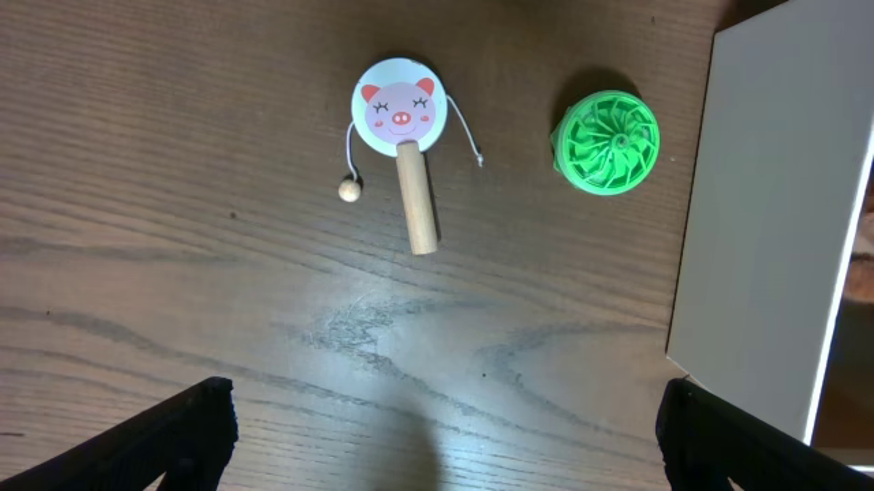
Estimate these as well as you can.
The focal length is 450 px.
Prompt: by how far is the wooden handle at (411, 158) above or below the gripper axis in the wrist cam image
Response: up: 11 mm

Prompt: Along the approach vector, what's the offset from the TCP to the pig-faced rattle drum?
Response: 168 mm

Prompt: how to center the jaws on the pig-faced rattle drum? left or right, up or down, how much
Response: left: 21 mm and up: 40 mm

Prompt: Looking at the image, is the wooden handle situated on the gripper's left or right?
Response: left

Prompt: The wooden handle — how far ahead of the fingertips along the approach axis?
Response: 156 mm

